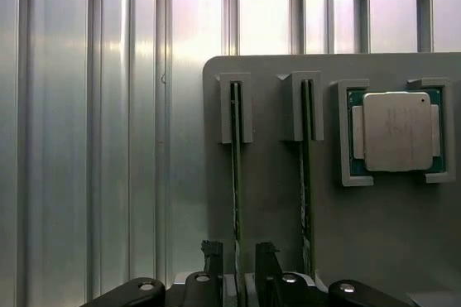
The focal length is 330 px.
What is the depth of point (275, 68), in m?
0.187
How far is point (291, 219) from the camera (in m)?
0.184
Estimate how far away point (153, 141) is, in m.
0.189
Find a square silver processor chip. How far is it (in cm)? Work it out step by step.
Position in the image: (398, 117)
Opposite edges: (396, 91), (399, 170)
Span in pixels = sqrt((399 - 396)**2 + (170 - 91)**2) = 79 px
True span ~ 4.2 cm
Distance from the camera = focal length * true span / span in pixels = 330 * 4.2 / 79 = 17.5 cm
